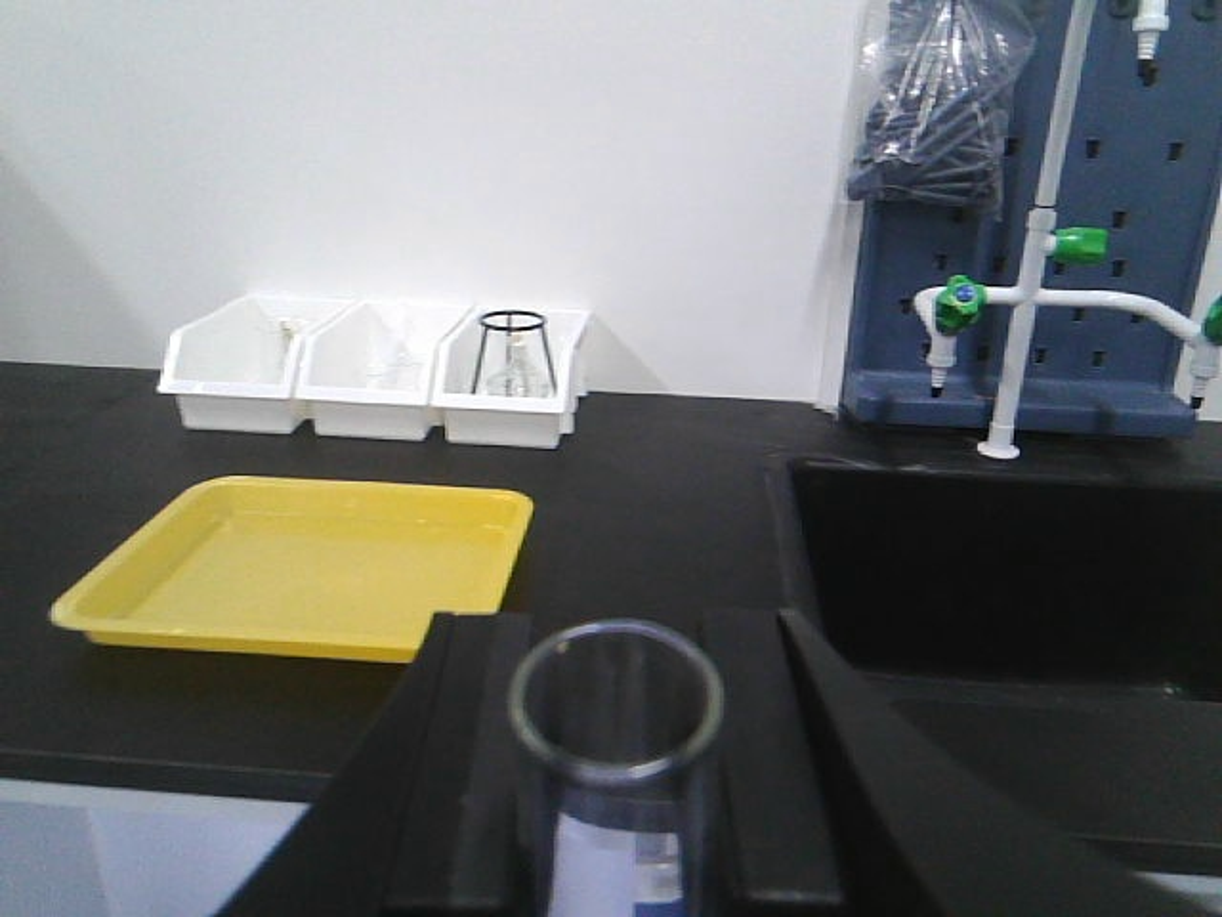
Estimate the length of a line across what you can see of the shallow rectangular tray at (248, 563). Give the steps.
Actual size ≈ 33.6 cm
Edge pixels: (107, 556), (507, 578)
Apparent size = sqrt((507 - 107)^2 + (578 - 556)^2) = 401 px
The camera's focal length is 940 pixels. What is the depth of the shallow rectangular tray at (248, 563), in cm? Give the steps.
Depth = focal length * actual size / apparent size = 940 * 33.6 / 401 = 78.8 cm
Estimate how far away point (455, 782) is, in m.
0.087
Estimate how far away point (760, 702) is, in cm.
10.3
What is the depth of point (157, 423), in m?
1.141
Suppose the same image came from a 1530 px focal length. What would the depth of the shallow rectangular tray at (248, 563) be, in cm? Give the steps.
Depth = focal length * actual size / apparent size = 1530 * 33.6 / 401 = 128.2 cm
